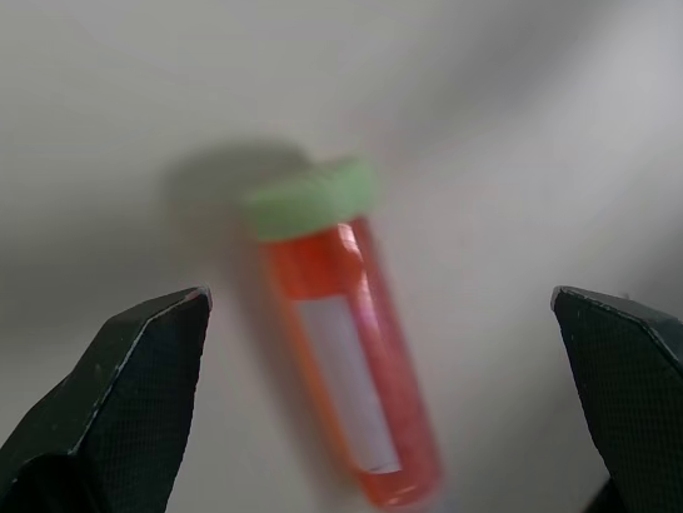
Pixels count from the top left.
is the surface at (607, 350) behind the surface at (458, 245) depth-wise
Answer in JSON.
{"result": false}
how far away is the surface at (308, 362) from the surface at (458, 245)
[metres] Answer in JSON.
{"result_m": 0.07}
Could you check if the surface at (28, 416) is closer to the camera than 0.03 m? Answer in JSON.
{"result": false}
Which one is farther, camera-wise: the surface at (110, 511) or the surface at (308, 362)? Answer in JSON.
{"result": "surface at (308, 362)"}
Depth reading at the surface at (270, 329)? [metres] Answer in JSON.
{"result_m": 0.14}
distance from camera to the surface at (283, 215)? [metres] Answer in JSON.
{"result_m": 0.12}
